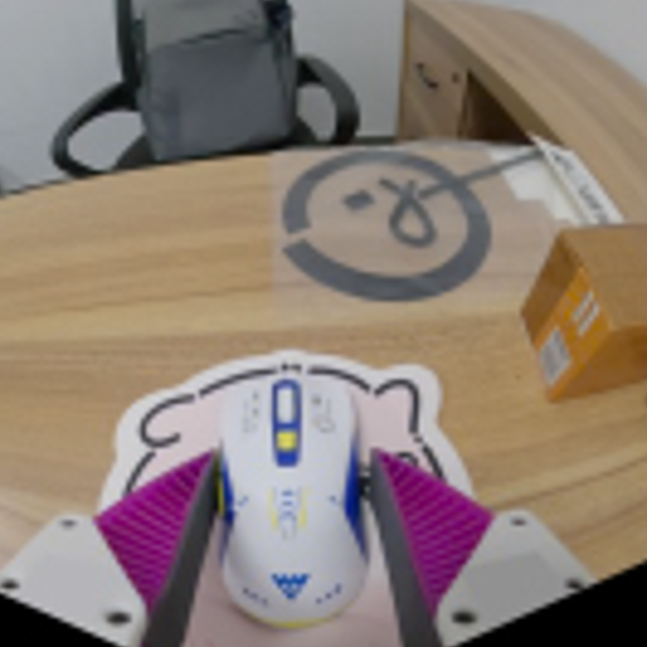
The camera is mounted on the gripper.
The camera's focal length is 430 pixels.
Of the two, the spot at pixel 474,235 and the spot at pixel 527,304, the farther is the spot at pixel 474,235.
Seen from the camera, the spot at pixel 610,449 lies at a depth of 20.3 cm.
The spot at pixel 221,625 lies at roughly 15.1 cm from the camera.
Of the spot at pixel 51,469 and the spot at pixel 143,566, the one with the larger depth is the spot at pixel 51,469.
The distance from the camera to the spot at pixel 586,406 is 22.1 cm.
